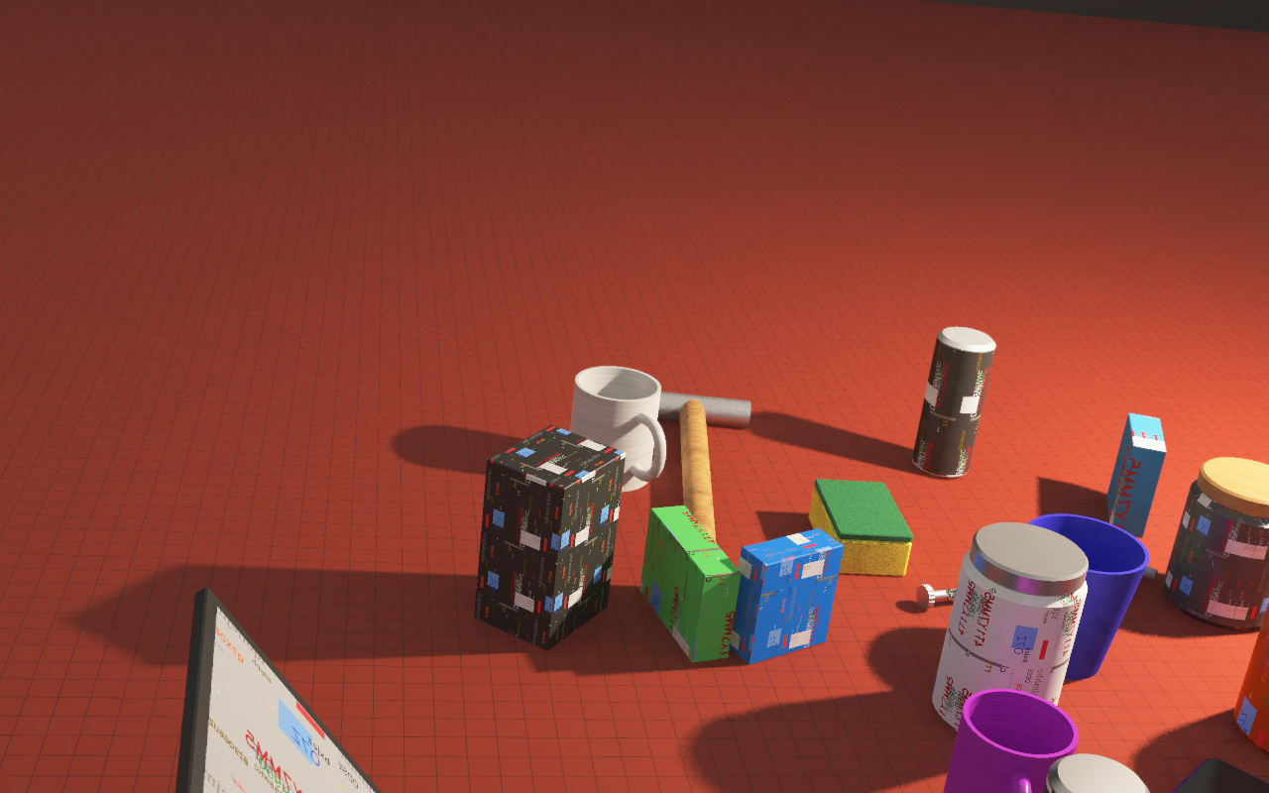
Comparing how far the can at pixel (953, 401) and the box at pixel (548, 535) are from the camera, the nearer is the box.
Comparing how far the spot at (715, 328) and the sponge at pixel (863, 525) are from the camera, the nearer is the sponge at pixel (863, 525).
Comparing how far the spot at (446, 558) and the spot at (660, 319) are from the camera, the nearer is the spot at (446, 558).
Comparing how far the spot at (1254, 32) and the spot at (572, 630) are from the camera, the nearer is the spot at (572, 630).
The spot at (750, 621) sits 4 feet from the camera.
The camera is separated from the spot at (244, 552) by 4 feet.
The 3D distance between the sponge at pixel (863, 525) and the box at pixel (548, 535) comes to 1 foot.
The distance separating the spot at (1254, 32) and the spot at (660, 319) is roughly 11 feet.
